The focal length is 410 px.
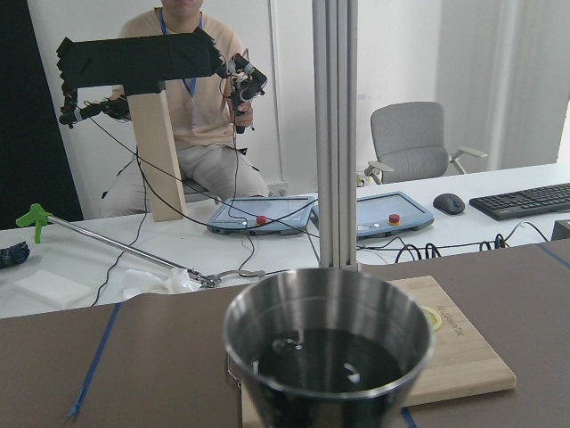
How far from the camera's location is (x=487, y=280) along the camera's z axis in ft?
2.328

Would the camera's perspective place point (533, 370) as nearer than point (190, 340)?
Yes

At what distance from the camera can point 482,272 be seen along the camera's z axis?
2.406 feet

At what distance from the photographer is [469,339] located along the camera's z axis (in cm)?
56.0

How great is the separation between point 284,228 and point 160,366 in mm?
616

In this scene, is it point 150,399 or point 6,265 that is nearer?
point 150,399

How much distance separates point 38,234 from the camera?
1236mm

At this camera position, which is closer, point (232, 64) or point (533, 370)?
point (533, 370)

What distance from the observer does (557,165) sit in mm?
1525

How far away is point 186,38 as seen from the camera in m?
1.131

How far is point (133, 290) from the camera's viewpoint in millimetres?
923

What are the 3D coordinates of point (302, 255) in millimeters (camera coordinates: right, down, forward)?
(43, 99, 1047)

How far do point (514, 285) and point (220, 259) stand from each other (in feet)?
2.191

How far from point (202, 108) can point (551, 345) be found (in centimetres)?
145.7

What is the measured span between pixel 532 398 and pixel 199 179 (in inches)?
54.91

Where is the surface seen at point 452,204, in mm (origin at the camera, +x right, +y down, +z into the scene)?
(491, -34, 1216)

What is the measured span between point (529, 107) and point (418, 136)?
0.650 metres

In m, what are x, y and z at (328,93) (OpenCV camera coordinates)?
(0.063, -0.183, 0.615)

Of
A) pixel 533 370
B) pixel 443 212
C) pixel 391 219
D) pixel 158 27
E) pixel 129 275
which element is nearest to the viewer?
pixel 533 370

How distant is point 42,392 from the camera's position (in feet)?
1.820

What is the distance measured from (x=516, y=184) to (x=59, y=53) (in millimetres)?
1442

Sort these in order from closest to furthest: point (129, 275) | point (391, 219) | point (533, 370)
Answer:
point (533, 370), point (129, 275), point (391, 219)

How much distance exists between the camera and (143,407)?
0.520m
